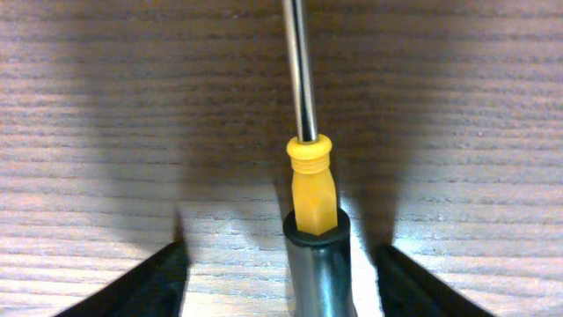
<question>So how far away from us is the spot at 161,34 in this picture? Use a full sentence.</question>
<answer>As far as I can tell, the spot at 161,34 is 65 millimeters from the camera.</answer>
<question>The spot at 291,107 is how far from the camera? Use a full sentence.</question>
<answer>The camera sees the spot at 291,107 at a depth of 73 millimeters.</answer>
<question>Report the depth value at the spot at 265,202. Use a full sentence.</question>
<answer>The estimated depth of the spot at 265,202 from the camera is 86 millimeters.</answer>
